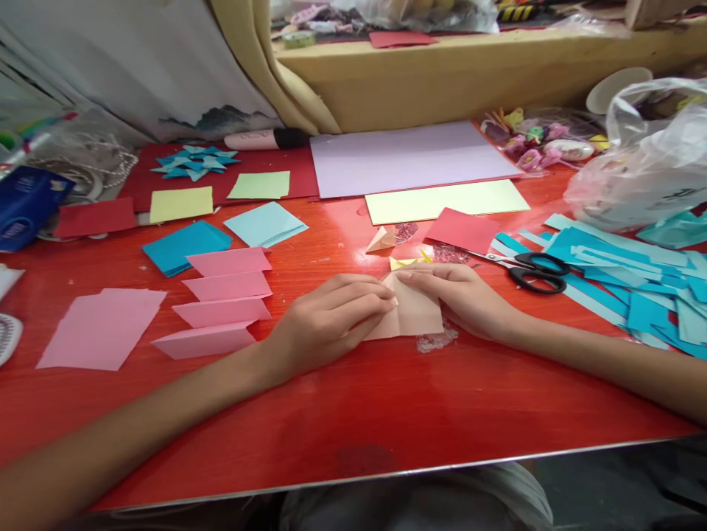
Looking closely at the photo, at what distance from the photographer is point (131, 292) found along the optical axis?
0.267 m

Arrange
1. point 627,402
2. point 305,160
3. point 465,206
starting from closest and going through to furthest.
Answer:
point 627,402 < point 465,206 < point 305,160

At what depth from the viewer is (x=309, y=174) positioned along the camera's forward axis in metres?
0.373

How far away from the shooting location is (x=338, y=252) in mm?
279

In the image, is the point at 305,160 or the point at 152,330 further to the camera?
the point at 305,160

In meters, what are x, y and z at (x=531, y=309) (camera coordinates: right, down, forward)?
(0.176, 0.058, 0.221)

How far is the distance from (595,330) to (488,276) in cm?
11.1

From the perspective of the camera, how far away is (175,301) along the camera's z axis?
0.255 meters

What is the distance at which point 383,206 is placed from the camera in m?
0.320

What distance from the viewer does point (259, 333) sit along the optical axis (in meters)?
0.215

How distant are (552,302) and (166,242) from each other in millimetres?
447

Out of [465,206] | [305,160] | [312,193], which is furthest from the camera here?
[305,160]

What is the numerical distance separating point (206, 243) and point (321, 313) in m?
0.231

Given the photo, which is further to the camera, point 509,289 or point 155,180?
point 155,180

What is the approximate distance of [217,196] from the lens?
35.0cm

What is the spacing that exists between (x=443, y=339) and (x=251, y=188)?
0.367 metres

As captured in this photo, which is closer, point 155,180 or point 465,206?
point 465,206

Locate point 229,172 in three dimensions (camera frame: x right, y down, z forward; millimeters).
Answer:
(-197, -196, 387)

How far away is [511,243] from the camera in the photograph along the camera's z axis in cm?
26.9

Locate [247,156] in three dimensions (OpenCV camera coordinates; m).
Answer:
(-0.180, -0.244, 0.413)

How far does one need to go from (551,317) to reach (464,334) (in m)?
0.091

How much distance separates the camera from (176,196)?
0.347 meters

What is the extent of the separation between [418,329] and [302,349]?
0.326 ft
